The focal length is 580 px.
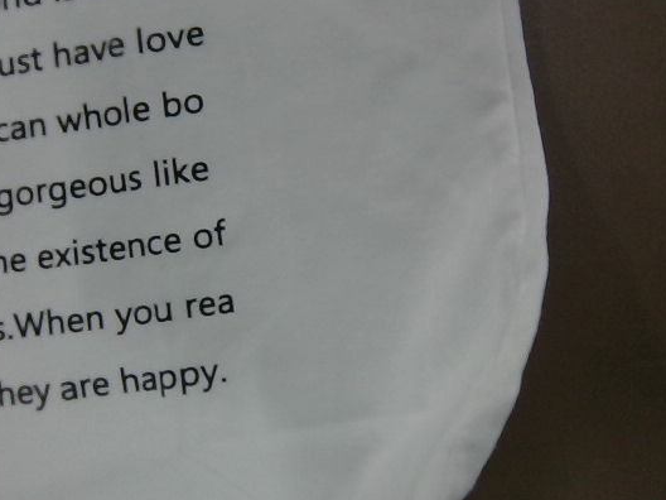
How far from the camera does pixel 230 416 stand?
0.189m

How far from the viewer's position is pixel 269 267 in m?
0.190

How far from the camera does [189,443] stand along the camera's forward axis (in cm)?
19.0

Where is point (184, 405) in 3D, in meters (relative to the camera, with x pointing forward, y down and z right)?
(0.191, 0.051, -0.048)

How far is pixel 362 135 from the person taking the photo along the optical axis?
189mm

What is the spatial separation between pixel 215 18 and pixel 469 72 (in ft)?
0.279

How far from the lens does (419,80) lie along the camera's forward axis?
0.188m

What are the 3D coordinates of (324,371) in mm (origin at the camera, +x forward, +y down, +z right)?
(187, 39, -3)

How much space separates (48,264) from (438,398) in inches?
5.36

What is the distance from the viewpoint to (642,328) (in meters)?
0.178

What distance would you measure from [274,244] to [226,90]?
0.053 m

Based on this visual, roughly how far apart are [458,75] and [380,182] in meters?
0.042

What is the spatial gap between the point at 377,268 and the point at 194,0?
107 mm

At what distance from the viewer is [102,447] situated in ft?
0.635

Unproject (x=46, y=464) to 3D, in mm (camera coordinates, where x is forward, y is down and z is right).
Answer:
(195, 72, -96)

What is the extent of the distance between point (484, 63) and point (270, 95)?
6.9cm

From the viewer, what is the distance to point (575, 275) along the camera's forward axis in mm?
181

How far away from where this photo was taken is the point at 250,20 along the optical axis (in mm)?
194
